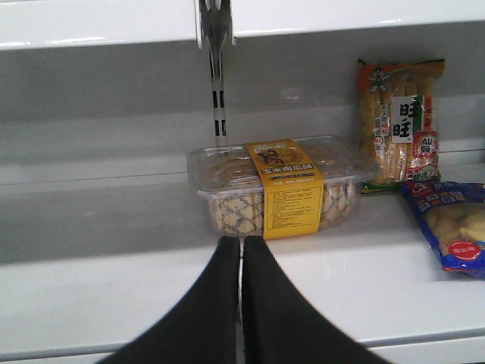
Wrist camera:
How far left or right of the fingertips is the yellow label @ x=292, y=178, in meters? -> I need to move sideways to line up with the yellow label @ x=292, y=178, and the move is 0.062 meters to the right.
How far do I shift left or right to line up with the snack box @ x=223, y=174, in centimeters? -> For the fingers to line up with the snack box @ x=223, y=174, the hand should shift 2.3 centimeters to the left.
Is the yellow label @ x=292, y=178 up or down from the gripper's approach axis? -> For pointing at the yellow label @ x=292, y=178, the required vertical shift in the gripper's own frame is down.
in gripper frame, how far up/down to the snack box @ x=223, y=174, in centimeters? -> The gripper's vertical error to the snack box @ x=223, y=174, expressed in its own frame, is 11.0 centimeters down.
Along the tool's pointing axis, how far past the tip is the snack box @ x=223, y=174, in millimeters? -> Depth-wise, along the approach, the snack box @ x=223, y=174 lies in front of the fingers by 353 millimeters.
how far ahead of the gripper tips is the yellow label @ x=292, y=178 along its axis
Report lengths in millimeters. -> Moving straight along its axis, the tool tip reaches the level of the yellow label @ x=292, y=178 after 314 millimeters.
